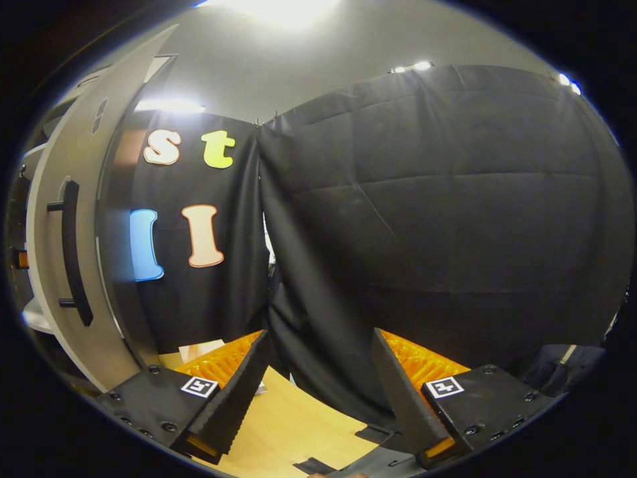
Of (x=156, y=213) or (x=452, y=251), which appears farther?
(x=156, y=213)

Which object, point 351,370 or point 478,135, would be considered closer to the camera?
point 478,135

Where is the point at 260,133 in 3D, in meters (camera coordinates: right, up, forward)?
(-0.347, 0.714, 1.078)

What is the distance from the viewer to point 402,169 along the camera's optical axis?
53.6 cm

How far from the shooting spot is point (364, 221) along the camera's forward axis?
0.621 m

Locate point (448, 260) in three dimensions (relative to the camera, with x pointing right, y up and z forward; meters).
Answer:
(0.334, -0.061, 0.469)

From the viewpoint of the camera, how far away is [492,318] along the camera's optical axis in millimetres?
381

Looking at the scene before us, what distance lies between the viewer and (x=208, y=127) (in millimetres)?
896

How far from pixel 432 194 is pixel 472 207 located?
4.46 inches

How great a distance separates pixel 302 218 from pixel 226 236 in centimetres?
40.2

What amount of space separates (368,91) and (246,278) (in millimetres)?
1067

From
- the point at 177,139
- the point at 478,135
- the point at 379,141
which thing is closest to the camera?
the point at 478,135

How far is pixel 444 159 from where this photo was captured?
1.494 feet

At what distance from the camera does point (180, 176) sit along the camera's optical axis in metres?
0.774

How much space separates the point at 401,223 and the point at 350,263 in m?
0.219

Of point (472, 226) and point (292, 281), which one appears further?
point (292, 281)

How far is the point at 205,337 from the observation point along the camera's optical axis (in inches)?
29.97

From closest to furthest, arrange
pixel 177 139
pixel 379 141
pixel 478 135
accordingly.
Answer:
1. pixel 478 135
2. pixel 379 141
3. pixel 177 139

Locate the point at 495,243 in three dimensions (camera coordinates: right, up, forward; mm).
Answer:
(435, -10, 384)

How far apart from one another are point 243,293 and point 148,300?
464 millimetres

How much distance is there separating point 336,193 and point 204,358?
2.166ft

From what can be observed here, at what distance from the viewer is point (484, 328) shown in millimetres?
393

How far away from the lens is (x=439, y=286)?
1.592 ft
